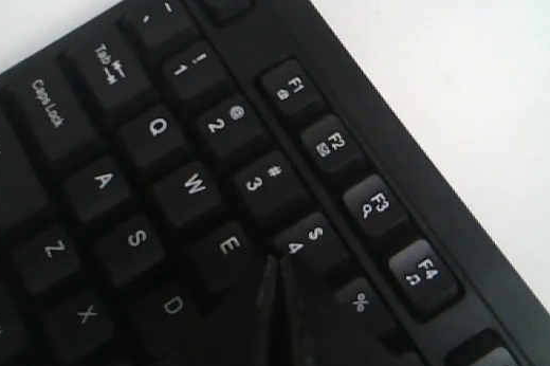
Lining up with the keyboard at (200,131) — what's the left/right and up/down move for the gripper in millimeters?
20 mm to the left, 36 mm up
Compute the distance along the gripper's forward axis from the finger tips to the keyboard. I need it in millimeters.
33 mm
